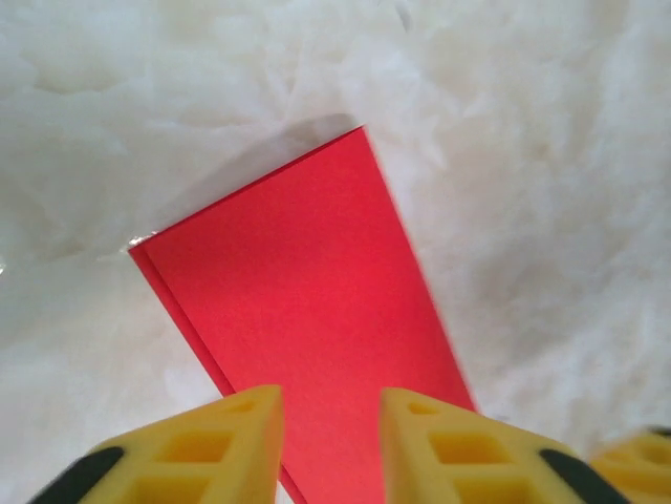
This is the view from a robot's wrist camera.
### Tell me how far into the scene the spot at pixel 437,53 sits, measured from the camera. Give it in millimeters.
183 mm

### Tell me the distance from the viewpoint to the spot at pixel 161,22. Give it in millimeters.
122 mm

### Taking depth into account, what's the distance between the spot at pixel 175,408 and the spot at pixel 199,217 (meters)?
0.063 m

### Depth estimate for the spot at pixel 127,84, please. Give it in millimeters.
119 mm

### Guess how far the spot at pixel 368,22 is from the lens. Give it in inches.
6.4 in

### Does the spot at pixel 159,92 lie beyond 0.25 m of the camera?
no

